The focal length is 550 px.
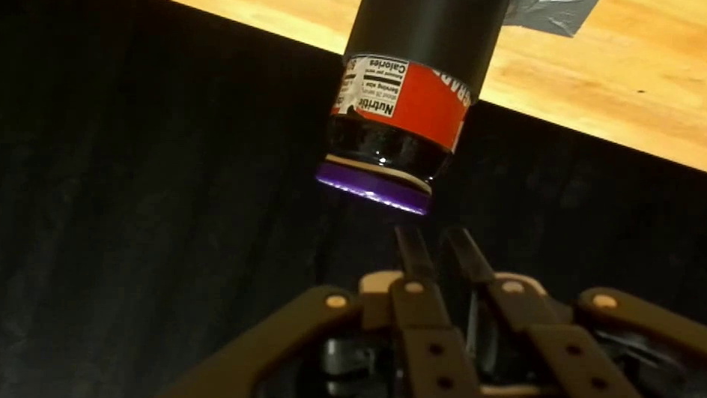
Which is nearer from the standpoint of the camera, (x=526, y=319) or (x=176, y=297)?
(x=526, y=319)

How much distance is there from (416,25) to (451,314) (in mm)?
177

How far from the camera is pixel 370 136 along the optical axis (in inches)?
11.24

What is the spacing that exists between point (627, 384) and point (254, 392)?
61mm

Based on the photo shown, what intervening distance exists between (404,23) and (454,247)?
0.536ft

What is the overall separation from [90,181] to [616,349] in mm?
873

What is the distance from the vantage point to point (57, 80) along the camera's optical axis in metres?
0.852

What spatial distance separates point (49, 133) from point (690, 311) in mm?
1003

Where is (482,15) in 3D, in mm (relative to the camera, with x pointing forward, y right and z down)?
(291, 68, -97)

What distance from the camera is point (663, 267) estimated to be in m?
0.811

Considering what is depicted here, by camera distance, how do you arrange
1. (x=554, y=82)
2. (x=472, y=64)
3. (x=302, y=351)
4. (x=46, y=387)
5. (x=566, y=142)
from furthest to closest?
(x=46, y=387), (x=566, y=142), (x=554, y=82), (x=472, y=64), (x=302, y=351)

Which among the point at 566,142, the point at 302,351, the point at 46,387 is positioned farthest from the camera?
the point at 46,387

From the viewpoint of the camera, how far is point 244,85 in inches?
32.54

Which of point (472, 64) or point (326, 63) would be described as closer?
point (472, 64)

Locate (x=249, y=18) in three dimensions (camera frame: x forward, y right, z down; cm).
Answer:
(54.9, -10.6, -18.3)

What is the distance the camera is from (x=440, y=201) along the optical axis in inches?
32.36

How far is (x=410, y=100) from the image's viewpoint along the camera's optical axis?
282 mm

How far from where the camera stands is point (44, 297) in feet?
2.835

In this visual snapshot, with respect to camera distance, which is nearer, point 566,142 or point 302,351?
point 302,351

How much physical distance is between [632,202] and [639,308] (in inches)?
30.14

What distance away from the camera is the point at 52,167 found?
2.806 ft

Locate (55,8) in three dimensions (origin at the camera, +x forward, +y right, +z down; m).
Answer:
(0.858, -0.477, -0.305)

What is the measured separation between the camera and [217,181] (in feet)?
2.748
